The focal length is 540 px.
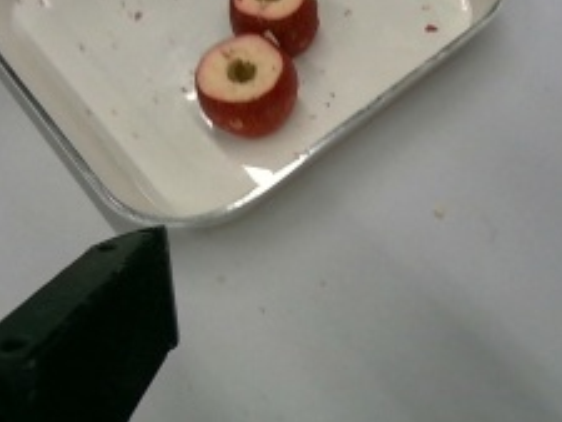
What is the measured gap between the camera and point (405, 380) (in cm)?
13.9

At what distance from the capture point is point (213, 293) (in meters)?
0.159

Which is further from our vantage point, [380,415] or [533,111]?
[533,111]

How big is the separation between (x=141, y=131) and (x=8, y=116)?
4.9 cm

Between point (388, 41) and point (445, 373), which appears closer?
point (445, 373)

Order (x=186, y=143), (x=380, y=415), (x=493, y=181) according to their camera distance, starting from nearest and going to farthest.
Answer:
(x=380, y=415) → (x=493, y=181) → (x=186, y=143)

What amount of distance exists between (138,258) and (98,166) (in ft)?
0.318

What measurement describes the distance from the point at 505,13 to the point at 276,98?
0.314ft

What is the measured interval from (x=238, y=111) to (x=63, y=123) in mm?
62

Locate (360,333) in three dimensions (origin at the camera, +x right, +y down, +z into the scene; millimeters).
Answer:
(22, 33, 147)

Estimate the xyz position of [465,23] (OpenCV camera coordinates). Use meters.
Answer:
(0.065, -0.066, 0.184)

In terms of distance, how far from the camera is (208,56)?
0.169m

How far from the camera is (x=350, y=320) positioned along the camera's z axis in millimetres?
149

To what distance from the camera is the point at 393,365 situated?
142mm

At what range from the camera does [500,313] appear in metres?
0.142

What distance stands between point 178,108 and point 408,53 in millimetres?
79

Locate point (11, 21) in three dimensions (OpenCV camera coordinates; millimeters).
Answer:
(-97, -70, 215)

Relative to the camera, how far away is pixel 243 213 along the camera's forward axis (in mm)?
166

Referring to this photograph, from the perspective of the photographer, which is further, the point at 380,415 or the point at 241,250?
the point at 241,250

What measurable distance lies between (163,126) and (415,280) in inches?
3.76

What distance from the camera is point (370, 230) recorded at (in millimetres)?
159

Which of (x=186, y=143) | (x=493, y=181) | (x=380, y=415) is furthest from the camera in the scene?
(x=186, y=143)

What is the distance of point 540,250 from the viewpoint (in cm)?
14.8
